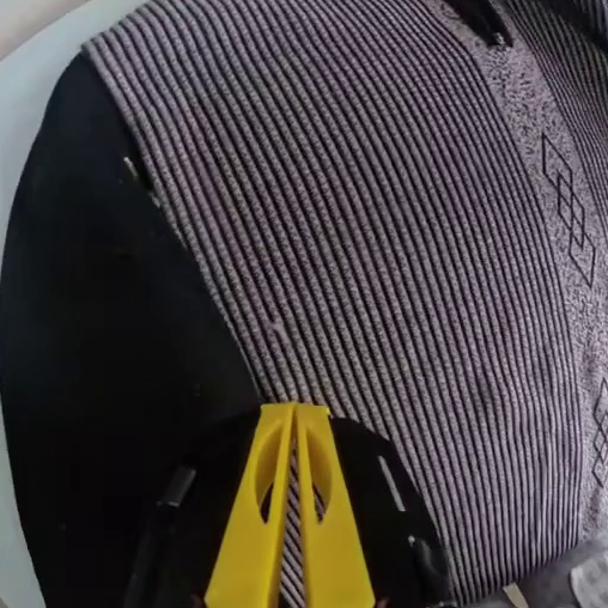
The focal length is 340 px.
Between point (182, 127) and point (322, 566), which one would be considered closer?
point (322, 566)

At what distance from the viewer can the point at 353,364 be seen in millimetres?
176

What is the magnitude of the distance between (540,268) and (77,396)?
289 millimetres

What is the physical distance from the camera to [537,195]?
18.4 cm

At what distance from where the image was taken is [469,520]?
0.595 ft

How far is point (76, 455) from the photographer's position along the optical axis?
0.536 feet

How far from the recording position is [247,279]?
0.561 feet

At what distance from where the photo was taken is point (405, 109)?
177 mm

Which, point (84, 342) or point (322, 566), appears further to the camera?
point (84, 342)

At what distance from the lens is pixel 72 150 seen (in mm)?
161

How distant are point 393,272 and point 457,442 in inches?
4.30

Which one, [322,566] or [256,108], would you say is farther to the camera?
[256,108]

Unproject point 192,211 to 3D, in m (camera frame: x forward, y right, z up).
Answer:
(0.168, -0.056, 0.049)

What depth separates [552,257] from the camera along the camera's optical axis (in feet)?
0.606

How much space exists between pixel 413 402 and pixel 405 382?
0.044 feet

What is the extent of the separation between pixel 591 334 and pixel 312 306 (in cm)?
19.7

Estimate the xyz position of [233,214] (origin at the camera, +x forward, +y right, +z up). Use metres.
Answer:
(0.170, -0.035, 0.046)

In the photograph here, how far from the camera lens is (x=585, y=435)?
0.617ft

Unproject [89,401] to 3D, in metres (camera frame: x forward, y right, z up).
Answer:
(0.164, -0.124, -0.048)

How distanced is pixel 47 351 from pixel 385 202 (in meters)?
0.205

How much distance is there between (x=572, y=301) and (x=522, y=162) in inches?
3.73
